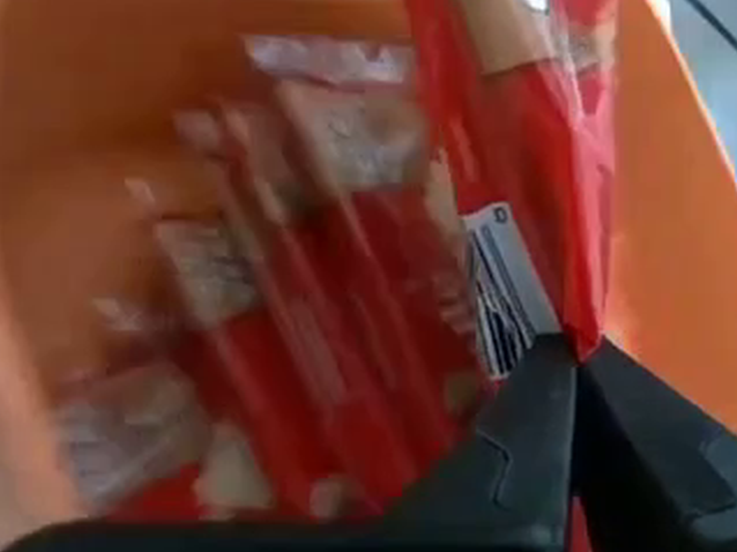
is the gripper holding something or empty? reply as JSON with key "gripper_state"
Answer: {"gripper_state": "holding"}
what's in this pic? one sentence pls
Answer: Dark gripper fingers hold a shiny red package over an orange surface with more red packages on it.
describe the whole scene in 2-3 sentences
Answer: Several red items in clear plastic packaging lie on an orange surface, blurred as if by motion. In front, dark gripper fingers are at the lower end of another red package, which has a white barcode label. A bit of grey background shows in the top right corner.
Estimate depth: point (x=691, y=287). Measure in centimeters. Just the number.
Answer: 22.5
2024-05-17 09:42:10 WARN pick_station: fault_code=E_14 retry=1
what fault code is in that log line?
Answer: E_14
